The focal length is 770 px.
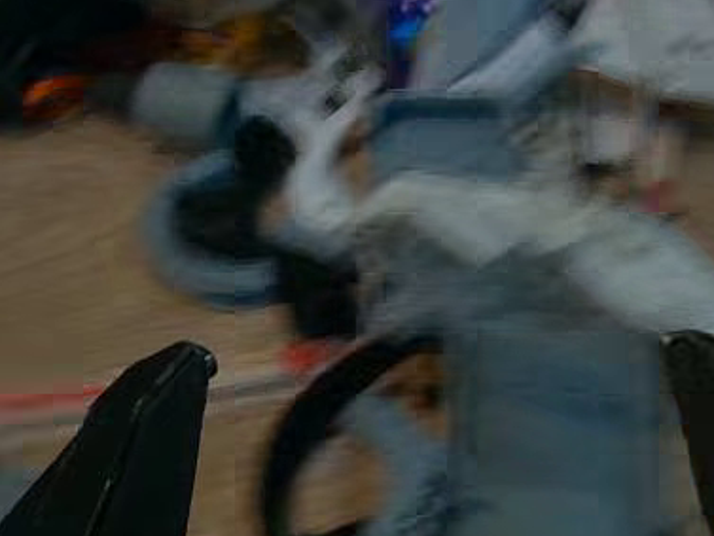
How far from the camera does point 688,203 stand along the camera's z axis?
264 mm

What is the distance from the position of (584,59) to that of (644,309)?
0.426 ft

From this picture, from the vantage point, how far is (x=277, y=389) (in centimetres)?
21.0

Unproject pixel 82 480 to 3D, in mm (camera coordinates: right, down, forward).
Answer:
(-26, 20, 74)

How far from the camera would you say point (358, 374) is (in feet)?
0.647

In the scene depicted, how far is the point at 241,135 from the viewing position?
283 mm

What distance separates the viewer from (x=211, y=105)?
0.883ft

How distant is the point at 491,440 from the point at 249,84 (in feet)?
0.622

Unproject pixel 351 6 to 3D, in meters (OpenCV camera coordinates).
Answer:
(-0.002, -0.093, 0.272)

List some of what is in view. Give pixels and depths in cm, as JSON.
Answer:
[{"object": "grey scrap", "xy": [557, 489], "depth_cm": 18.3}]

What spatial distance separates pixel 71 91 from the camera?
0.300m

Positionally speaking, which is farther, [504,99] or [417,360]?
[504,99]

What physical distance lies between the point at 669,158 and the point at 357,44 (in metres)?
0.121

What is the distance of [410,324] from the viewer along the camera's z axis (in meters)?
0.191

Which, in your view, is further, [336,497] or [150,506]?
[336,497]

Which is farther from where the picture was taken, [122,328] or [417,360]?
[122,328]

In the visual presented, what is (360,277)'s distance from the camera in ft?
0.744

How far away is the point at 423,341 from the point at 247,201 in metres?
0.094
